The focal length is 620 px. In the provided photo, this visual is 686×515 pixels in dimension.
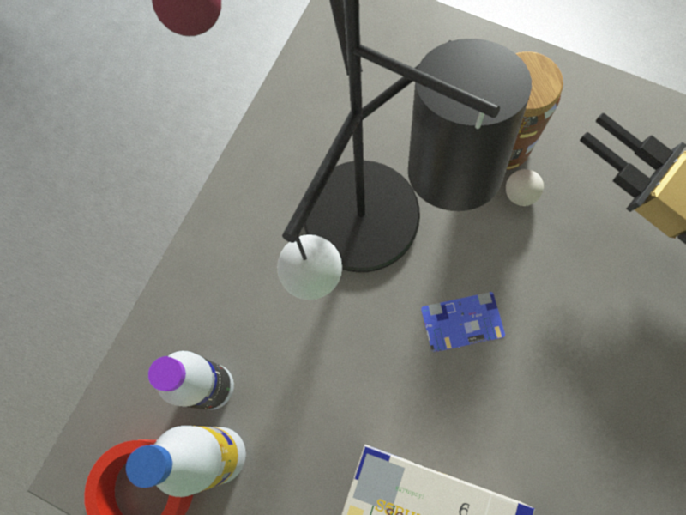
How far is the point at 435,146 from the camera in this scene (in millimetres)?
424

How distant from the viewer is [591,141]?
65.1 cm

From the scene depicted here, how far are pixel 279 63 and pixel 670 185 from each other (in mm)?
490

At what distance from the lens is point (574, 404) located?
27.03 inches

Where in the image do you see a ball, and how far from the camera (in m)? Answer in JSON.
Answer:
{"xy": [524, 187], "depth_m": 0.714}

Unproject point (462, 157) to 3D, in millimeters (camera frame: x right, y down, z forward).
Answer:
(81, -68, 422)

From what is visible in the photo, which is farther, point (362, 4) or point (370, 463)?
point (362, 4)

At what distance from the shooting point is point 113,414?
70.6 cm

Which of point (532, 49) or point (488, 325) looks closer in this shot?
point (488, 325)

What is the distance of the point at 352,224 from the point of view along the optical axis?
0.740 meters

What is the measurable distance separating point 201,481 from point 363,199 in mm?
330

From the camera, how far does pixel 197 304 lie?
28.98 inches

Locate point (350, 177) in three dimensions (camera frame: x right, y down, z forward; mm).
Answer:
(9, -97, 756)

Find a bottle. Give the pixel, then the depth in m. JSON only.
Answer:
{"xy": [191, 381], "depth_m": 0.575}

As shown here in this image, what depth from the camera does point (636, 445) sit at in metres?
0.672

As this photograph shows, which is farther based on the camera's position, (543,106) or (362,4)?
(362,4)

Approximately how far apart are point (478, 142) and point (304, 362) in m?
0.386

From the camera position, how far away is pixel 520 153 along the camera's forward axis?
2.345 ft

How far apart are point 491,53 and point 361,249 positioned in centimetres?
34.5
